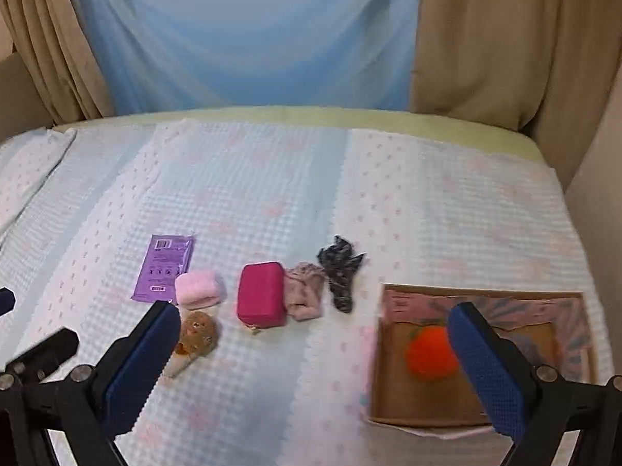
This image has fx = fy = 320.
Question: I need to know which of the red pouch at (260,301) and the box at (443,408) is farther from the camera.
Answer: The red pouch

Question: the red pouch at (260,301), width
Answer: 6.8 cm

